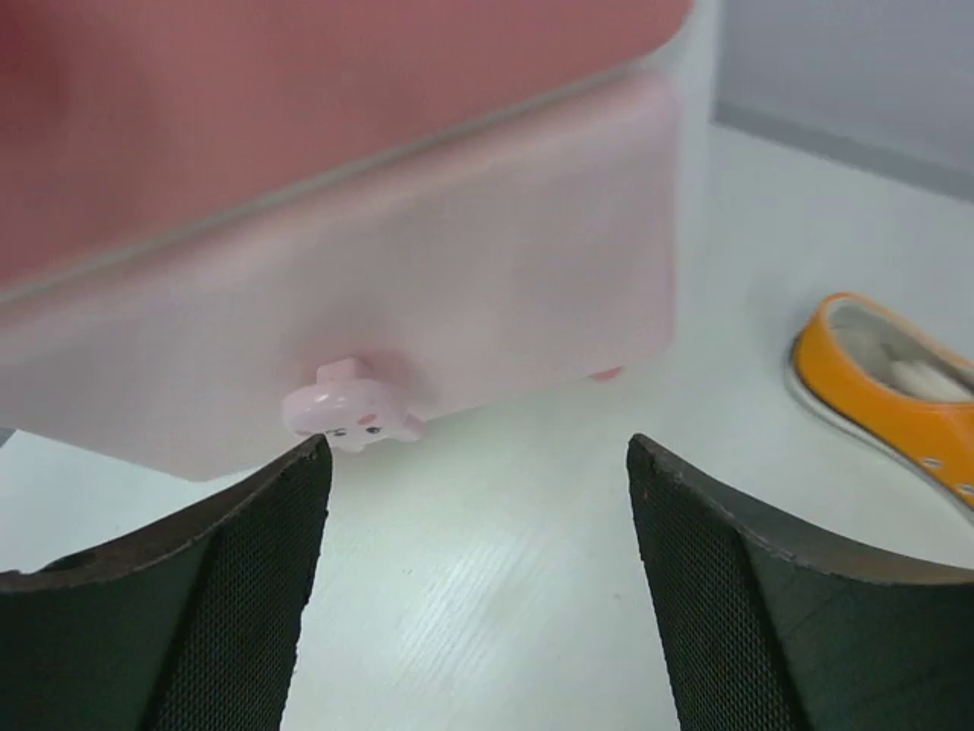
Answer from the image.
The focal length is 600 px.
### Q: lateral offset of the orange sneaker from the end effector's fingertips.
8.6 inches to the right.

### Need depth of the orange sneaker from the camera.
Approximately 13.2 inches.

